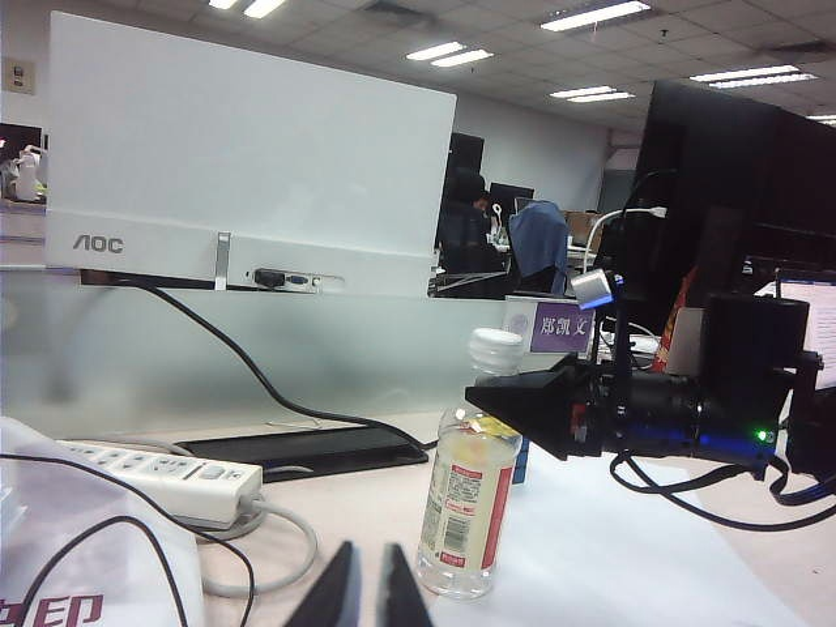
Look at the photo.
If a sheet slid horizontally across the camera's lens and covered the bottle @ 477,450 before the white power strip @ 199,490, which side did it come in from, right or left? Format: JSON Answer: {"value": "right"}
From the camera's view, is it false that the bottle @ 477,450 is to the right of the gripper? Format: JSON Answer: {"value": "no"}
Cropping away the half of the image without the part of the plastic bag @ 109,581, which half would be kept, left or right? Format: JSON Answer: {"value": "left"}
